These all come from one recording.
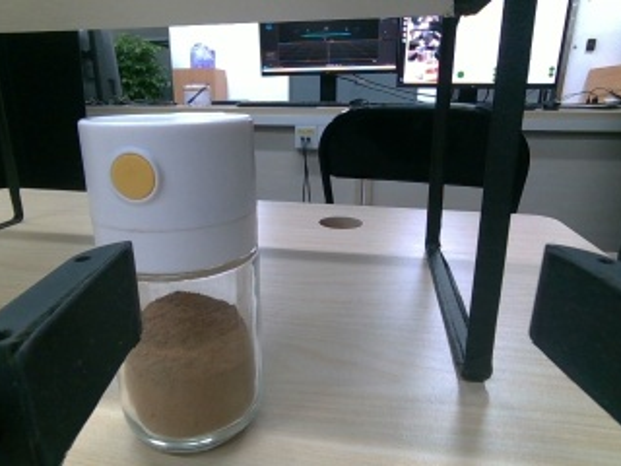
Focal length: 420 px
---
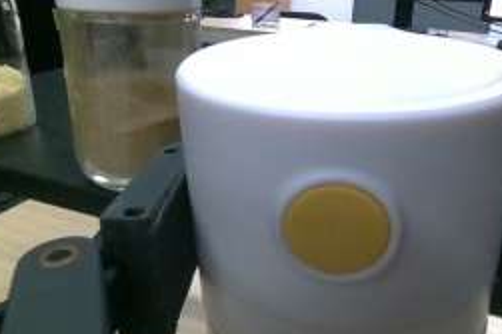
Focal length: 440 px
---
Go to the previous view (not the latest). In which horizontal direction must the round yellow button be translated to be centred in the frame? right
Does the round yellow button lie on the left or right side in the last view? right
